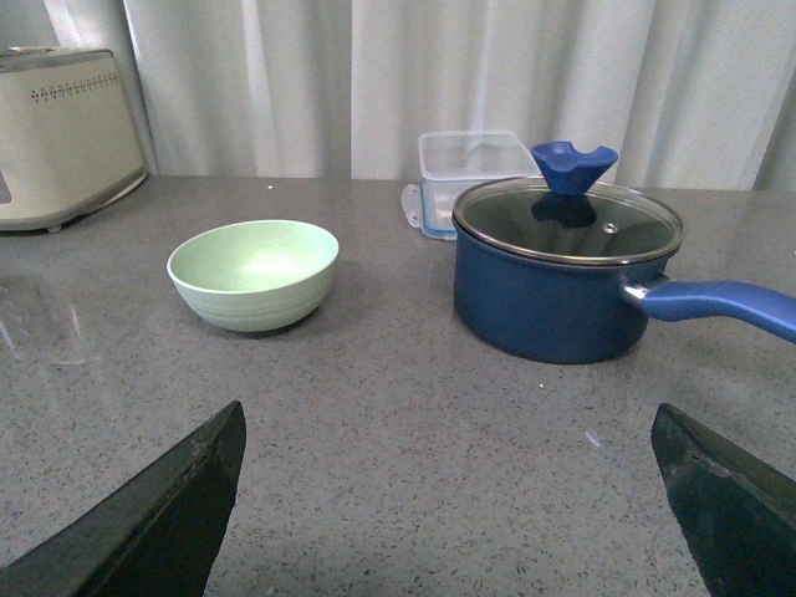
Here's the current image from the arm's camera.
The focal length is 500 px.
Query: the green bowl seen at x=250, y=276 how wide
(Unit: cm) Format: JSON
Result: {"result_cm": 12.1}
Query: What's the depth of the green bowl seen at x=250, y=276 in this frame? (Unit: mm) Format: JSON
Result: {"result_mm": 446}
